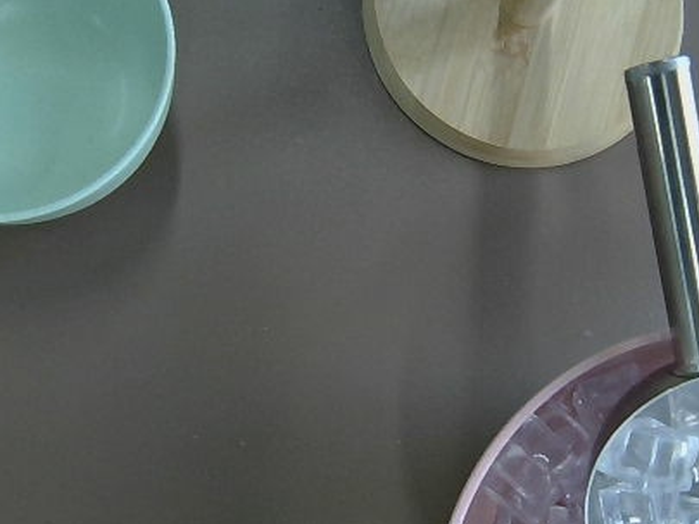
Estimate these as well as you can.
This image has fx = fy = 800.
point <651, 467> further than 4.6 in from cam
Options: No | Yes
Yes
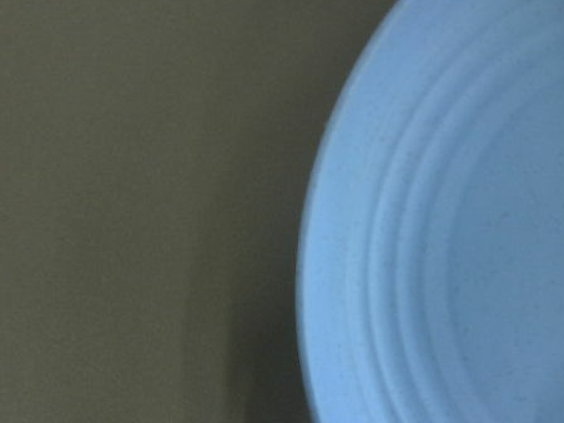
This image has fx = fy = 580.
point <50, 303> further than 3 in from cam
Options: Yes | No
Yes
